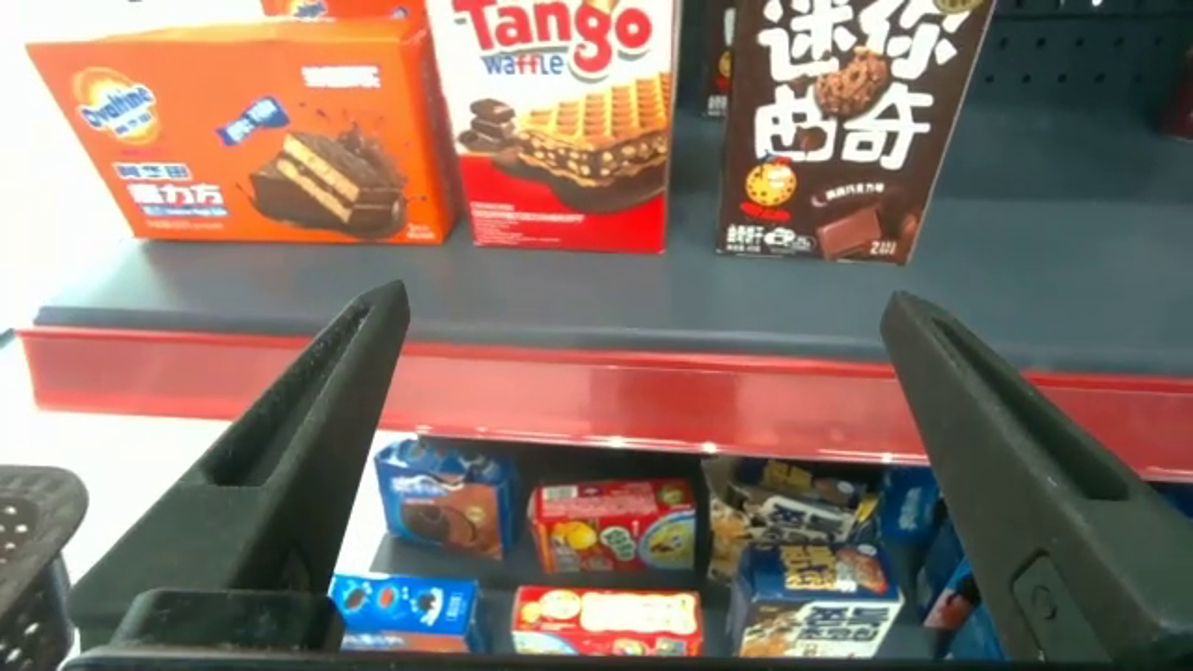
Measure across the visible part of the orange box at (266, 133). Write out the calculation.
Real size ≈ 17.0 cm
Endpoints: (78, 136), (434, 131)
Size in pixels = √((434 - 78)² + (136 - 131)²) = 356 px
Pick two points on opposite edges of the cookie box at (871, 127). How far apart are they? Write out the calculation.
Real size ≈ 9.2 cm
Endpoints: (725, 118), (952, 133)
Size in pixels = √((952 - 725)² + (133 - 118)²) = 227 px
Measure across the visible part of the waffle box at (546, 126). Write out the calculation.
Real size ≈ 9.7 cm
Endpoints: (450, 126), (671, 126)
Size in pixels = 671 - 450 = 221 px
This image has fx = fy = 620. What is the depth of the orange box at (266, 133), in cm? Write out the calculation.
Distance = focal length × real size / size in pixels = 620 × 17.0 / 356 = 29.6 cm
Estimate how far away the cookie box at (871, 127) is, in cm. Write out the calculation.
Distance = focal length × real size / size in pixels = 620 × 9.2 / 227 = 25.1 cm
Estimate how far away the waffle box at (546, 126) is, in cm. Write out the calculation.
Distance = focal length × real size / size in pixels = 620 × 9.7 / 221 = 27.2 cm
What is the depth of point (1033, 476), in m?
0.08
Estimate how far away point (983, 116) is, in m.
0.43
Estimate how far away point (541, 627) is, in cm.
49.3
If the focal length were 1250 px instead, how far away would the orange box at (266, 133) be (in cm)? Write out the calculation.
Distance = focal length × real size / size in pixels = 1250 × 17.0 / 356 = 59.7 cm
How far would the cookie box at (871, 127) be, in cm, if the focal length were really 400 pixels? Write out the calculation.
Distance = focal length × real size / size in pixels = 400 × 9.2 / 227 = 16.2 cm
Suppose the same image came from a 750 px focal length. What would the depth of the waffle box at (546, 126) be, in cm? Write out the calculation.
Distance = focal length × real size / size in pixels = 750 × 9.7 / 221 = 32.9 cm
